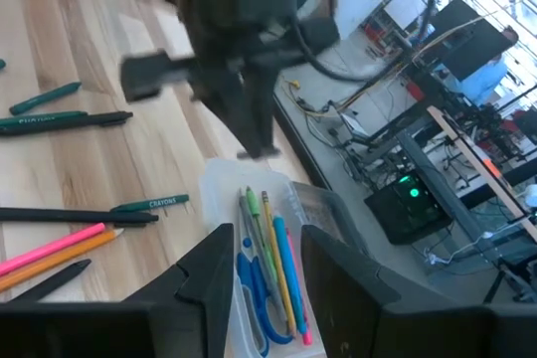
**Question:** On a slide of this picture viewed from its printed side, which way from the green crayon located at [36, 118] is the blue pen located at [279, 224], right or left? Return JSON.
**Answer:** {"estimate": "right"}

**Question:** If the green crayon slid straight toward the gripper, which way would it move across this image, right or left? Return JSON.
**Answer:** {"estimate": "right"}

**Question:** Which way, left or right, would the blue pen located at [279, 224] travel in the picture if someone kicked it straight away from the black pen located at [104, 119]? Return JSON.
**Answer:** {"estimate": "right"}

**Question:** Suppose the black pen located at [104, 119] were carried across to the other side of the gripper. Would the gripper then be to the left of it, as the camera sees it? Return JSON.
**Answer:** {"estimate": "yes"}

